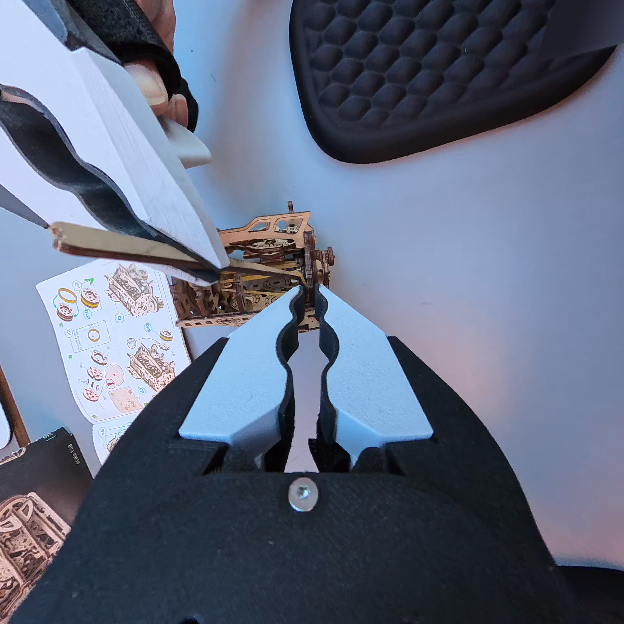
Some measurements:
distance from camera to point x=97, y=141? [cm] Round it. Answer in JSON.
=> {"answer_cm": 7}
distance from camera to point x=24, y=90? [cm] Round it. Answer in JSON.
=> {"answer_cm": 8}
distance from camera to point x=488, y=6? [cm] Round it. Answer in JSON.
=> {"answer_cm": 15}
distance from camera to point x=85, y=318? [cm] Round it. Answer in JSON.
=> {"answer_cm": 25}
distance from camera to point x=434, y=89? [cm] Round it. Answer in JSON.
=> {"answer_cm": 16}
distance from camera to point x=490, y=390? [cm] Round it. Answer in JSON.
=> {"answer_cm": 20}
